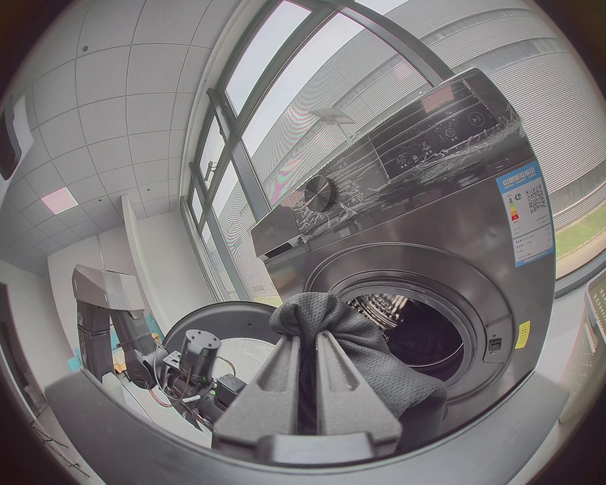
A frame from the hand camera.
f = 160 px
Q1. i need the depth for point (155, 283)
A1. 271.0 centimetres

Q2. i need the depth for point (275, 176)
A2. 129.1 centimetres

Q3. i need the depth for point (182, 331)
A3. 29.4 centimetres

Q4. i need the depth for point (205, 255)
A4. 331.0 centimetres

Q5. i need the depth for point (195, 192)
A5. 283.1 centimetres

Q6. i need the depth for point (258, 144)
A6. 132.4 centimetres

